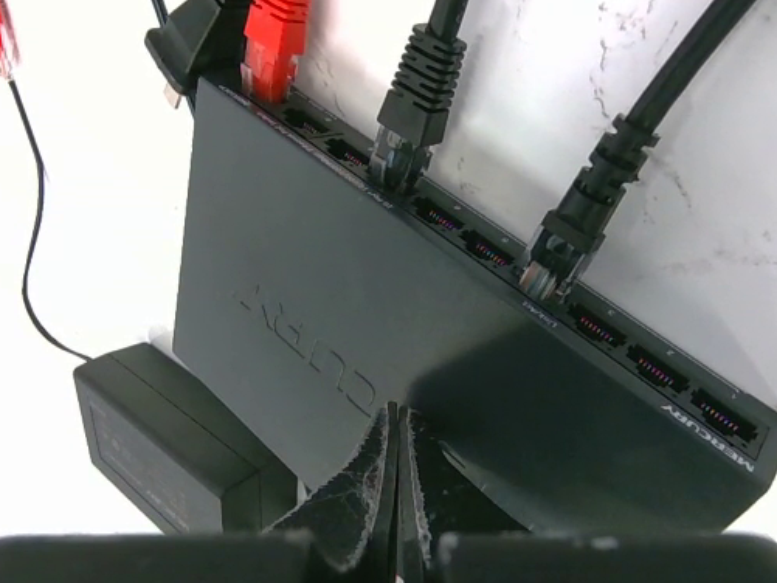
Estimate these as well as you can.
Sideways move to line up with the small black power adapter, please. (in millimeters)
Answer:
Left 91 mm.
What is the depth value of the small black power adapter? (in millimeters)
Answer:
About 230 mm.
